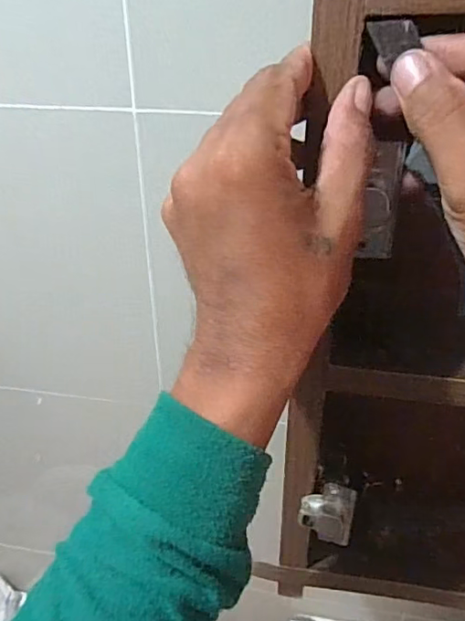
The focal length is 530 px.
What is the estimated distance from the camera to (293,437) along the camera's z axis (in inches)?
14.71

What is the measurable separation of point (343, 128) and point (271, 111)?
4.0cm

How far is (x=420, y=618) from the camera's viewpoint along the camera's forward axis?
65.6 centimetres

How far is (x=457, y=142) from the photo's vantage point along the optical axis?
0.721 ft

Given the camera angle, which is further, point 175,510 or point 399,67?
point 399,67

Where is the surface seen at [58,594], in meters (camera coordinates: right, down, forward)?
(-0.073, 0.120, 0.218)

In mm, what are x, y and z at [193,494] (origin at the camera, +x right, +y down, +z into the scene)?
(-16, 78, 219)

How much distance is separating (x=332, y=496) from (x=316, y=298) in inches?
8.51

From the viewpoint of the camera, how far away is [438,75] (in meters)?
0.236

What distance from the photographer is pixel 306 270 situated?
225 mm

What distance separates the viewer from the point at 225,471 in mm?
220

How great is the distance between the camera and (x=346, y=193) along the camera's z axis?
0.779ft

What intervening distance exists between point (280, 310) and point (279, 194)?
1.85 inches

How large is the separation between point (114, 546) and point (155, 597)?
2.7 centimetres

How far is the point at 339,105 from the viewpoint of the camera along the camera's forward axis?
0.248 m

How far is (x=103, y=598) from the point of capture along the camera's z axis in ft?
0.693

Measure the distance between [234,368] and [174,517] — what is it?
67mm

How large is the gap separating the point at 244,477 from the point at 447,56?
0.204 m

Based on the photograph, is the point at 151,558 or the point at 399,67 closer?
the point at 151,558

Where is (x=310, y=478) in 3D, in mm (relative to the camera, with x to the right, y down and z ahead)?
(58, 125, 388)
